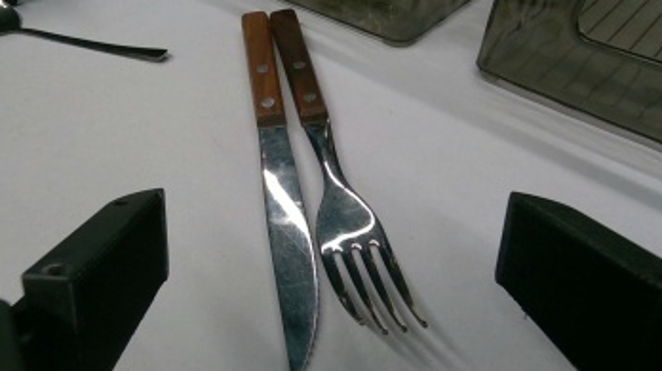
What's the minimum gripper opening that fits around the knife in m? Reply in plain English.
Answer: It's about 0.013 m across.
Camera-to-fork range in m? Reply in plain English.
Answer: That's 0.147 m.
